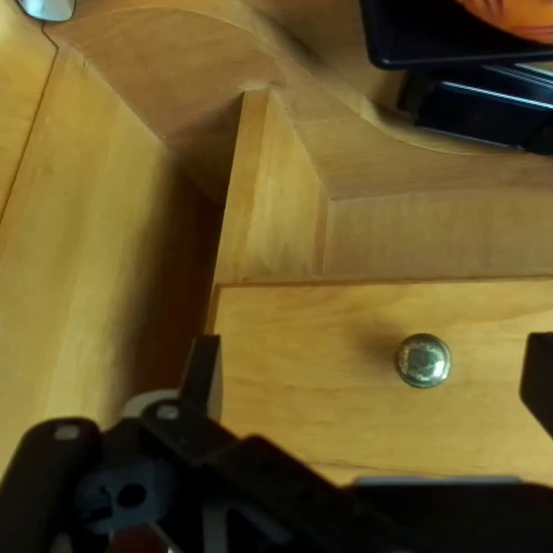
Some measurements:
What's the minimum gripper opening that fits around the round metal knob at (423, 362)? ~2.1 cm.
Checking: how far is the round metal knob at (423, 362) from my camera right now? ~21.6 cm.
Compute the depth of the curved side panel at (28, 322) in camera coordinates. ~29.7 cm.
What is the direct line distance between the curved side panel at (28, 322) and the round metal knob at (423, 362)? ~20.3 cm.
